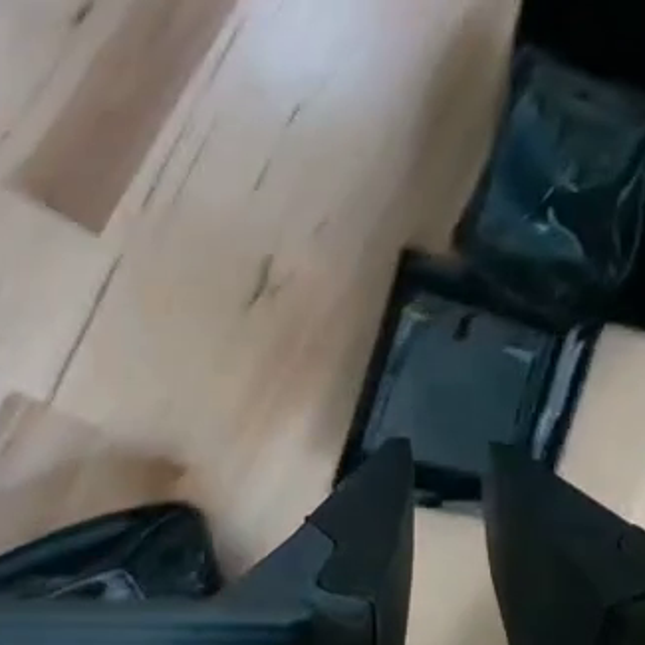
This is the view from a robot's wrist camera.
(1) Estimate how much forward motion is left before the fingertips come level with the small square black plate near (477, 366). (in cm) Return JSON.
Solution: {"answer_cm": 6.9}
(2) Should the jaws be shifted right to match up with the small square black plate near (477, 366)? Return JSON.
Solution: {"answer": true}
